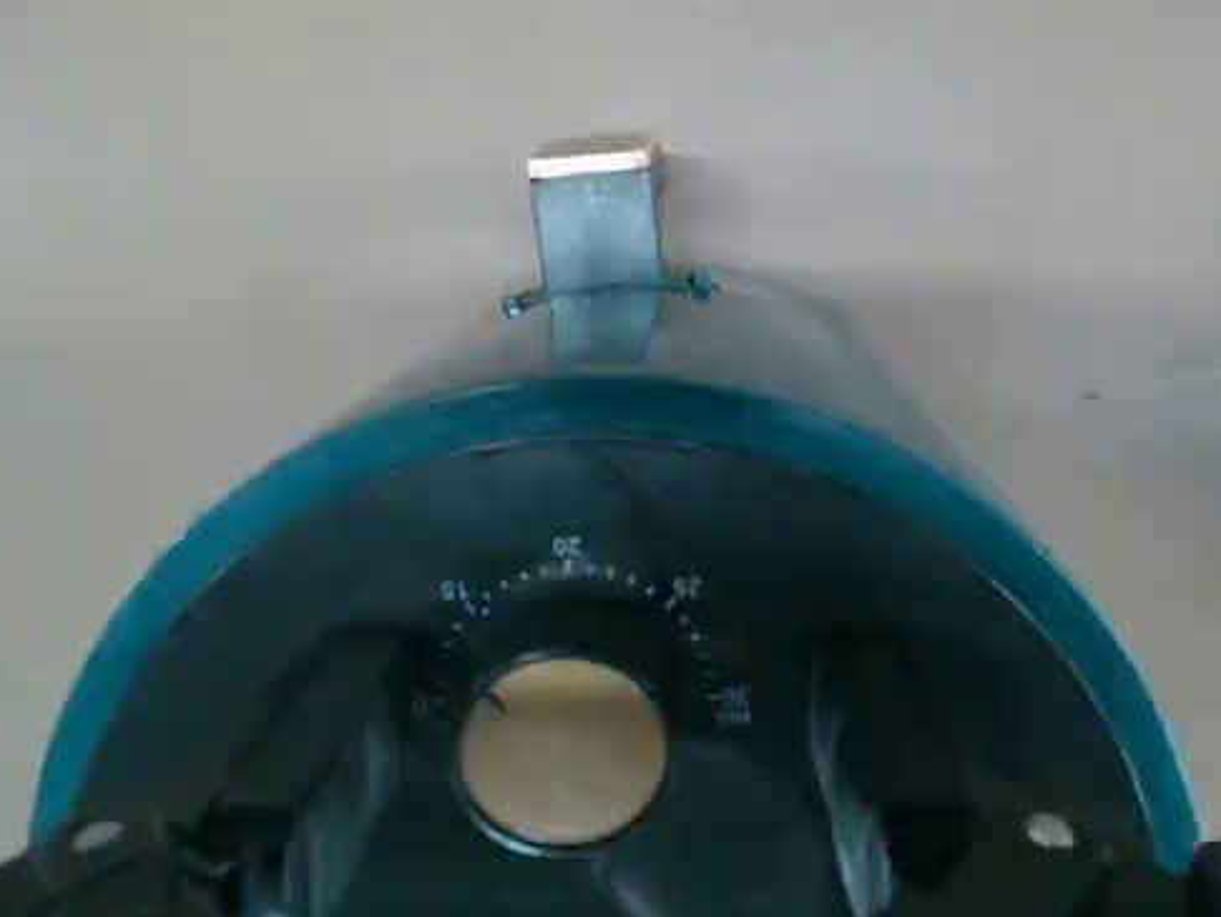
[INFO] the knob breadth: 3.1 cm
